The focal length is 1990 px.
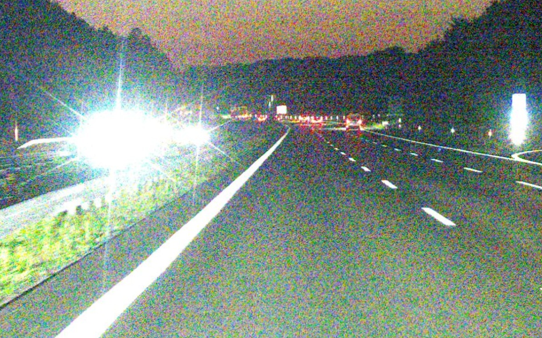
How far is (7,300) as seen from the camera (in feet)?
56.6

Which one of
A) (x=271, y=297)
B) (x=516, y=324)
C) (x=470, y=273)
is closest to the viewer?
(x=516, y=324)

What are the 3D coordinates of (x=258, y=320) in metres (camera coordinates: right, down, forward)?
(-0.10, 1.21, 15.99)

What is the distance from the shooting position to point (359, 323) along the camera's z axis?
52.3 ft

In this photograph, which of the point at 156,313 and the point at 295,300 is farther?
the point at 295,300

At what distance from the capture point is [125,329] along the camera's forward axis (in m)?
15.1

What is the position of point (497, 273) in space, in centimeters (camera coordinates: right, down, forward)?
(242, 111, 2115)

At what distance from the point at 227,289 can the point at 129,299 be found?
1.30 metres

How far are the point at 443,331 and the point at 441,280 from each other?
5080 millimetres

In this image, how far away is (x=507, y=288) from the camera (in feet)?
62.3

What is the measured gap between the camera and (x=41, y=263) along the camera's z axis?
71.4 ft

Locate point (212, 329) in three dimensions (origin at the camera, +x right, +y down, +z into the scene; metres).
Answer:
(-0.44, 1.22, 15.19)

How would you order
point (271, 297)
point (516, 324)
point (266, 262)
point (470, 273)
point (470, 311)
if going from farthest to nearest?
point (266, 262) > point (470, 273) > point (271, 297) > point (470, 311) > point (516, 324)

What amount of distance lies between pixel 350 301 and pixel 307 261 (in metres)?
4.92

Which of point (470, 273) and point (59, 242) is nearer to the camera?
point (470, 273)

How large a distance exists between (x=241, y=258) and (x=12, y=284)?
5934 mm

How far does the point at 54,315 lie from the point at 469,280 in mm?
5520

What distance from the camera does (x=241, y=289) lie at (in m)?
18.7

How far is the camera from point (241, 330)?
596 inches

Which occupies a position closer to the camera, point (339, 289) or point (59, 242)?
point (339, 289)

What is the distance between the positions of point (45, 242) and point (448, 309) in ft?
25.4

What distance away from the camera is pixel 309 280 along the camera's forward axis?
19.7 meters

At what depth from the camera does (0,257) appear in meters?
21.0
